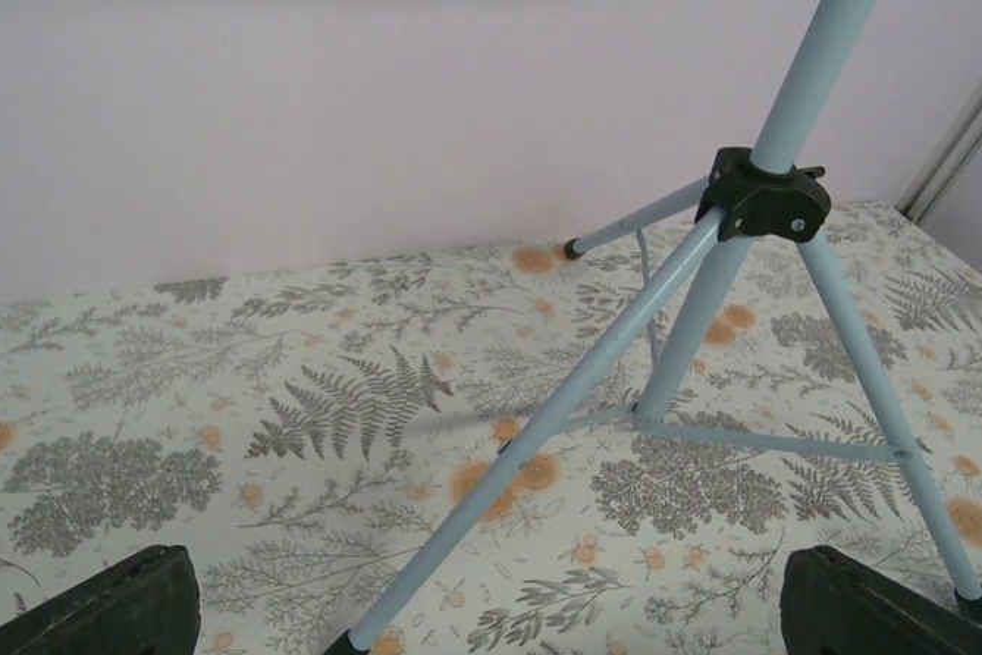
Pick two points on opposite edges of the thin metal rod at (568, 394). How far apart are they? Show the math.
True span ≈ 28.2 cm
Opposite edges: (355, 645), (723, 214)
Apparent span = √((723 - 355)² + (645 - 214)²) = 567 px
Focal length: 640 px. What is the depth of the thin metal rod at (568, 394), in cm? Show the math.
Depth = focal length · true span / apparent span = 640 · 28.2 / 567 = 31.8 cm
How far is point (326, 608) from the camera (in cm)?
36.8
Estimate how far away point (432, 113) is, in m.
0.509
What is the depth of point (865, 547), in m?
0.439
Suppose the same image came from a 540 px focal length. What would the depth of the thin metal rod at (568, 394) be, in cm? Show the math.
Depth = focal length · true span / apparent span = 540 · 28.2 / 567 = 26.9 cm
